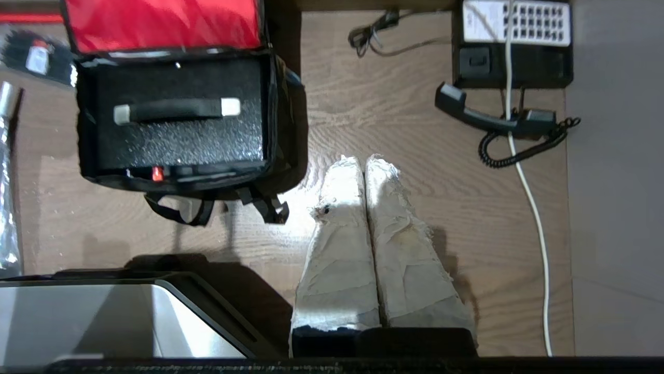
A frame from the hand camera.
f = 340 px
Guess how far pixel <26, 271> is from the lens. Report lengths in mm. 666 millimeters
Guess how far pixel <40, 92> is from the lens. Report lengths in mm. 685 millimeters
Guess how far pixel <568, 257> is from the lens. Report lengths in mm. 631 millimeters
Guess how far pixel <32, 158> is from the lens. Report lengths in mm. 679 millimeters
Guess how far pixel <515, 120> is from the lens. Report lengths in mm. 601 millimeters
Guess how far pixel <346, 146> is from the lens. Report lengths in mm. 659 millimeters
